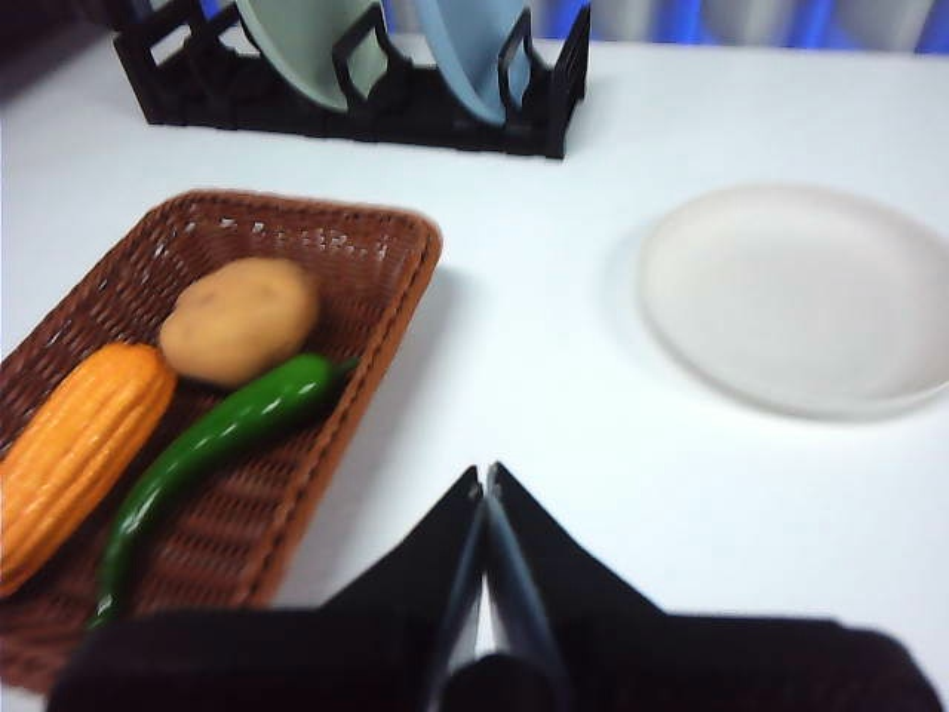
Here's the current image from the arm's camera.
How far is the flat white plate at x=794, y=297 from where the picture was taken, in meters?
The depth is 0.431 meters.

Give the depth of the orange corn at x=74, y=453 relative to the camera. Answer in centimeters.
About 30.7 centimeters from the camera.

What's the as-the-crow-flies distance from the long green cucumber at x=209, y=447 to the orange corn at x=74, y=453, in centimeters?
approx 5.7 centimeters

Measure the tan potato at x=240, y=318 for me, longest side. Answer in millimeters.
That's around 88 millimeters.

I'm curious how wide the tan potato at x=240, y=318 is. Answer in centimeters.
Maybe 6.3 centimeters.

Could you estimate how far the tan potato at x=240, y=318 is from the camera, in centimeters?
Approximately 34.6 centimeters.

